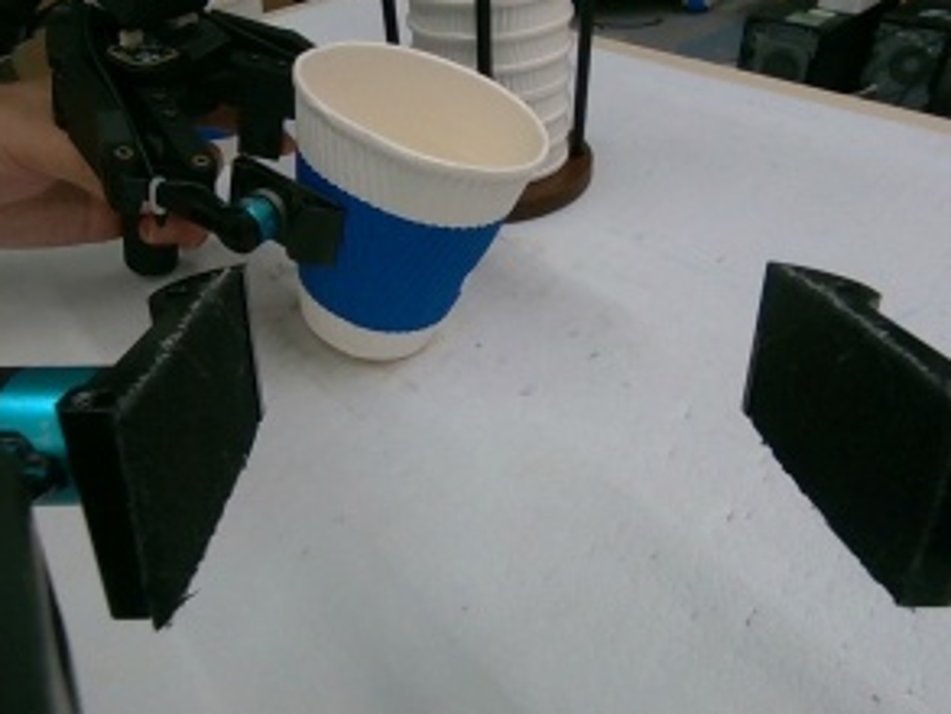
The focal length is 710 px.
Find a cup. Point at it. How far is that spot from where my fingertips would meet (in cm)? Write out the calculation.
Where the fingertips would meet: at (503, 387), depth ~ 11.2 cm
Cup: at (410, 115), depth ~ 25.4 cm
Ahead = object depth - fingertip depth = 25.4 - 11.2 = 14.2 cm
Right of the fingertips ~ -2.2 cm
Down from the fingertips ~ -9.0 cm
Total distance = sqrt(ahead**2 + right**2 + down**2) = sqrt(14.2**2 + (-2.2)**2 + (-9.0)**2) = 17.0 cm
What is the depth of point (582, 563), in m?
0.201
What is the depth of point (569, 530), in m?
0.210
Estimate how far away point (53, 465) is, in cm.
7.7
